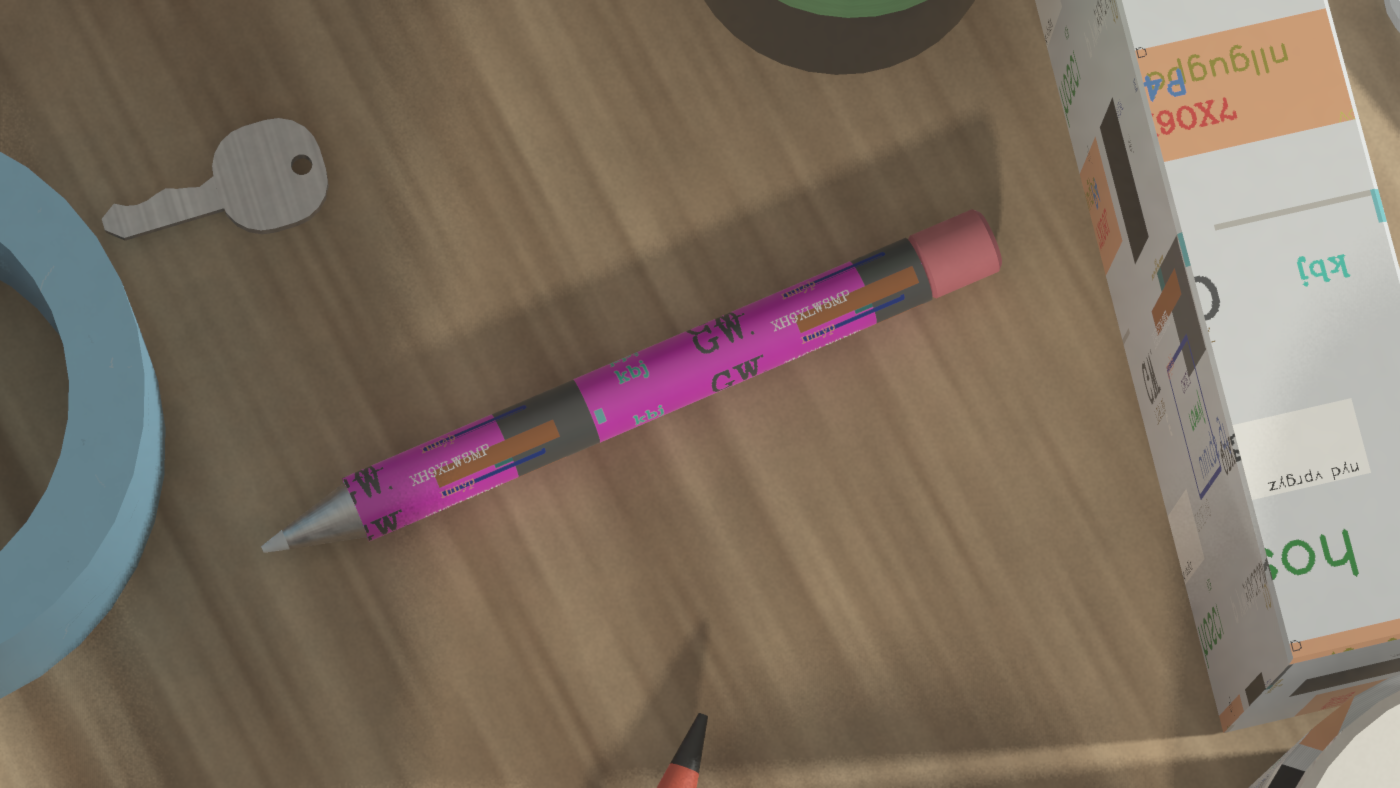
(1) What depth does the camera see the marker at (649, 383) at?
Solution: roughly 36.8 inches
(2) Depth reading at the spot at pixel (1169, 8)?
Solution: roughly 34.3 inches
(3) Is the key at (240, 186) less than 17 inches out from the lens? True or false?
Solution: false
